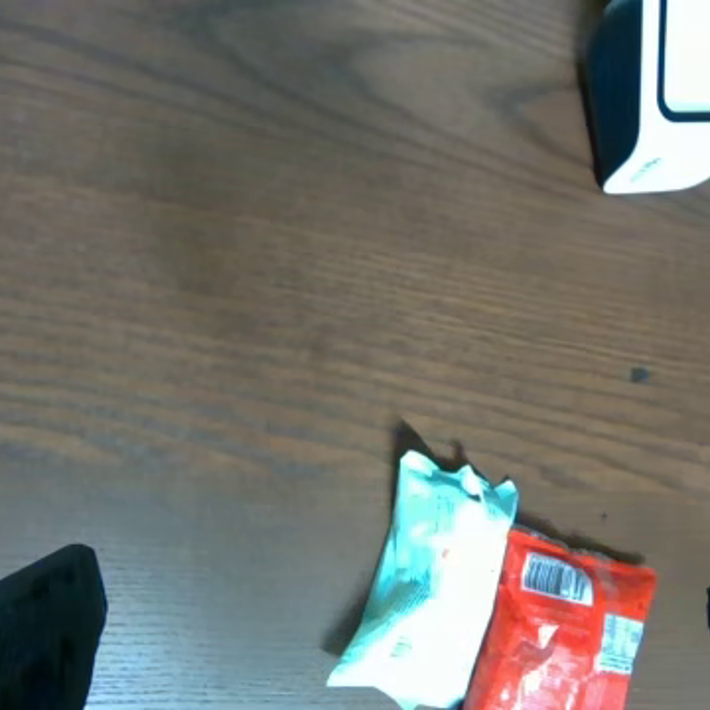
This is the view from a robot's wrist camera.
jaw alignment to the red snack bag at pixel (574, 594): 99mm to the right; 211mm down
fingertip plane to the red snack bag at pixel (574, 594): 197mm
